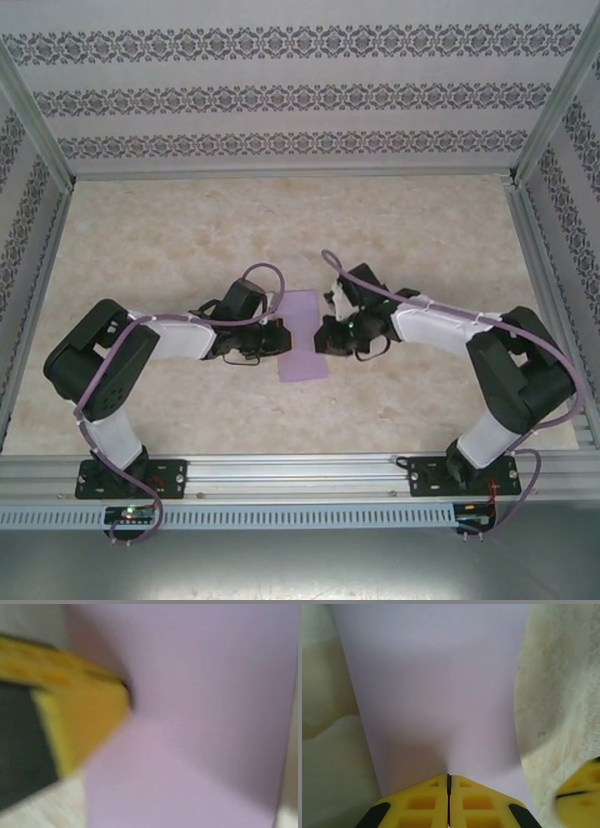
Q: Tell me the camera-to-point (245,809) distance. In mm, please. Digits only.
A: 109
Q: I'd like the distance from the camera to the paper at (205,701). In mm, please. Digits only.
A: 110
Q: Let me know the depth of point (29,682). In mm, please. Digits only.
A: 103
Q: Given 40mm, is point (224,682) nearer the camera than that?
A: no
